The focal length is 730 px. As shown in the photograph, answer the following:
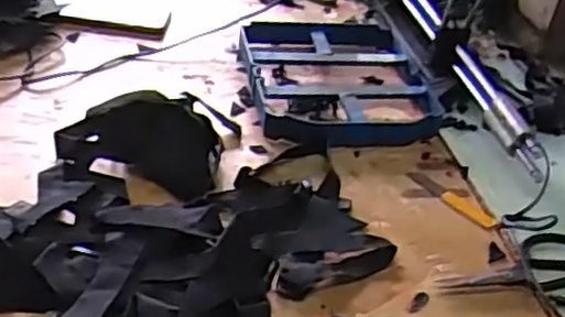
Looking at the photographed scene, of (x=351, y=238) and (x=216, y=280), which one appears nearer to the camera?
(x=216, y=280)

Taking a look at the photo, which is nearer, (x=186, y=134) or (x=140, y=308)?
(x=140, y=308)

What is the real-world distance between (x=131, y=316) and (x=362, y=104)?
0.410 m

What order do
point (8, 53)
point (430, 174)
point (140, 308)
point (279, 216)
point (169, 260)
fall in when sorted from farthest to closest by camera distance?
point (8, 53), point (430, 174), point (279, 216), point (169, 260), point (140, 308)

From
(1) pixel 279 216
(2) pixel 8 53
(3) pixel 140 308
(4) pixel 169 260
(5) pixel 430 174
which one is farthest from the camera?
(2) pixel 8 53

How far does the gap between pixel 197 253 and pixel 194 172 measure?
135 mm

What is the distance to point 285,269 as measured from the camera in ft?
2.146

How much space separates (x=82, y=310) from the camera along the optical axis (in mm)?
573

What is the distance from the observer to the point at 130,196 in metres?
0.725

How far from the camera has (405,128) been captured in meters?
0.845

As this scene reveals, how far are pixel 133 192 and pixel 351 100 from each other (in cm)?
28.3

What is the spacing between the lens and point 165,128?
74.6 centimetres

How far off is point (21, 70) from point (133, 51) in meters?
0.146

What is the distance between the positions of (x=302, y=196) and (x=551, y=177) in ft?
0.929

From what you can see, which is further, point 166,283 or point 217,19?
point 217,19

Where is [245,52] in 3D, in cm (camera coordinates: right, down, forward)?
(-4.8, -13.5, 92.9)

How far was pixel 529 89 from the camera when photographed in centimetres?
91.7

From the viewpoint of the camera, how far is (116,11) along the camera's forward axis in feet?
3.314

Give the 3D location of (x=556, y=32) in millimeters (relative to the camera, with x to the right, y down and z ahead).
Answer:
(379, -174, 1007)

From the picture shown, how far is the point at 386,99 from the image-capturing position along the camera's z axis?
0.881 metres

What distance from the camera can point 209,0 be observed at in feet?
3.515

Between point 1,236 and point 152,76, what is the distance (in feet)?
1.107

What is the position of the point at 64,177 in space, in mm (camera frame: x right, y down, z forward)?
(-213, 19, 713)
